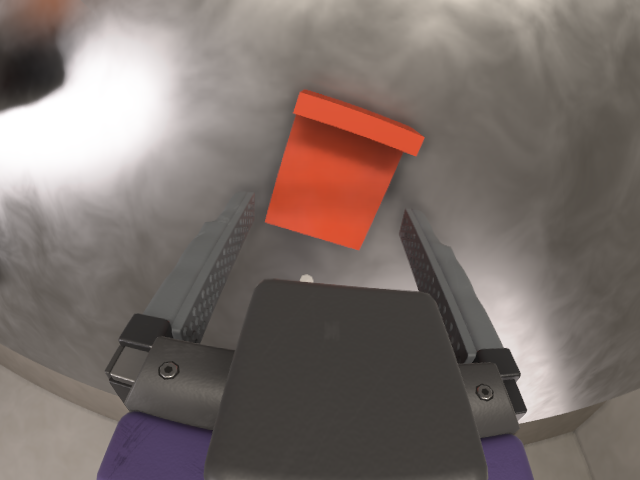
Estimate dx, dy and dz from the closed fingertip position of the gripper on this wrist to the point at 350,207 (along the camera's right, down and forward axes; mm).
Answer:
(13, -4, 9)

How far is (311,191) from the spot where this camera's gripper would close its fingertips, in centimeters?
1.7

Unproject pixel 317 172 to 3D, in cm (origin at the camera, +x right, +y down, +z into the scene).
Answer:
(-0.1, -3.7, 16.7)

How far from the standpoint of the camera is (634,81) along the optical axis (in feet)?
0.387

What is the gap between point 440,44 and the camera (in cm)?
13.1

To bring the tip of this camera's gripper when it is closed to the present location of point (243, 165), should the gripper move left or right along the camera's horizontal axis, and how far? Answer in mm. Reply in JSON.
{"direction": "left", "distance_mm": 48}

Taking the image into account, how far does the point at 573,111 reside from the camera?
5.47 inches

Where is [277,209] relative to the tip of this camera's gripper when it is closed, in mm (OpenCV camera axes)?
(-29, -3, 11)

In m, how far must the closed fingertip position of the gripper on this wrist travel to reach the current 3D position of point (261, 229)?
0.048

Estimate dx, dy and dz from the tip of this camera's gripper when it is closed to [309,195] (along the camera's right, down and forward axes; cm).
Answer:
(-1.1, -1.1, 0.6)

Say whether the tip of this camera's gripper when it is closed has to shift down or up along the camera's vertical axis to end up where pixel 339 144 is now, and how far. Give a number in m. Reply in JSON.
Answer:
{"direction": "up", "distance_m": 0.036}

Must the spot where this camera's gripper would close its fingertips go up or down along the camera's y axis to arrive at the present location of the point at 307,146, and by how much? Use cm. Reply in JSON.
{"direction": "up", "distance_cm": 3.5}

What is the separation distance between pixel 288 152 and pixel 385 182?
56 millimetres

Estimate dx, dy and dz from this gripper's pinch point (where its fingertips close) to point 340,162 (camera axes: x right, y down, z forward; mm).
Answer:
(6, -27, -4)

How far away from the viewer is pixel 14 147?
0.159 metres

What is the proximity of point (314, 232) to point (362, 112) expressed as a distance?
8.0cm

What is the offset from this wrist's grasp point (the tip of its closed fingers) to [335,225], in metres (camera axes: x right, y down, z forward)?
(0.004, 0.006, 0.015)

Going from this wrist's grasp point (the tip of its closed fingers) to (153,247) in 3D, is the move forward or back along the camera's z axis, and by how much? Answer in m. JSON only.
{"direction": "forward", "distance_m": 0.033}

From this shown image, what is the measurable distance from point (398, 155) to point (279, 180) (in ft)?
0.219

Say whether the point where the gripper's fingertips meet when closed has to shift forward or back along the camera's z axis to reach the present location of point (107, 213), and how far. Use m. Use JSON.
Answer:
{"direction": "forward", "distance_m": 0.020}
